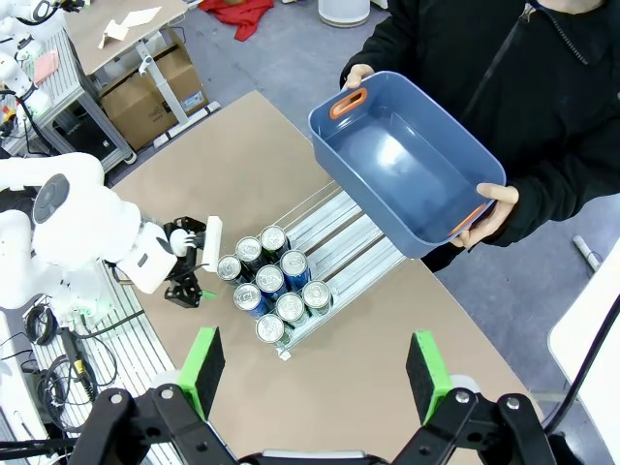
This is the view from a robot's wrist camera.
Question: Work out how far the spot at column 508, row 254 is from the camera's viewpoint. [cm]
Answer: The depth is 166.0cm.

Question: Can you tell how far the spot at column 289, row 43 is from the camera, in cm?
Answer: It's 225.7cm away.

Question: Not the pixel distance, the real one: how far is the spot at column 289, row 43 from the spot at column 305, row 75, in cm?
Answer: Around 39.0cm.

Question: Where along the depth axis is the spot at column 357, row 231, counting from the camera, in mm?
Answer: Around 800mm.

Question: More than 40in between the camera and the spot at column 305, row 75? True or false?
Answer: True.

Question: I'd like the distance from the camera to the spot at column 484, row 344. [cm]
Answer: It's 69.1cm away.

